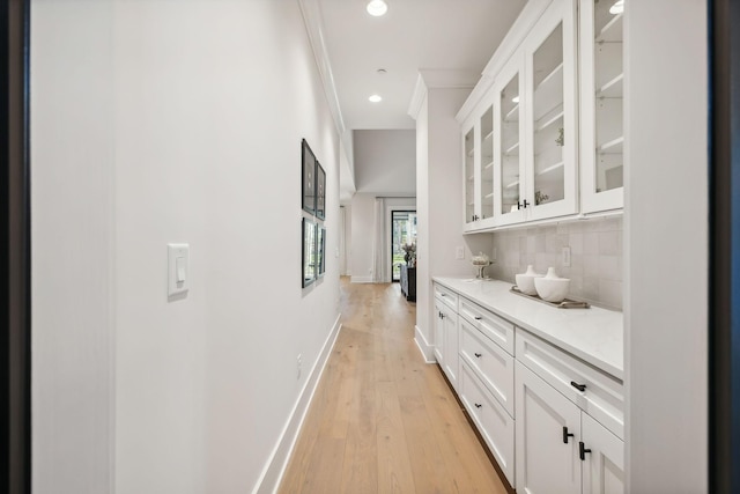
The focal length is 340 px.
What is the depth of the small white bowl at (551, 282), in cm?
174.0
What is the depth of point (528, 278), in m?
2.045
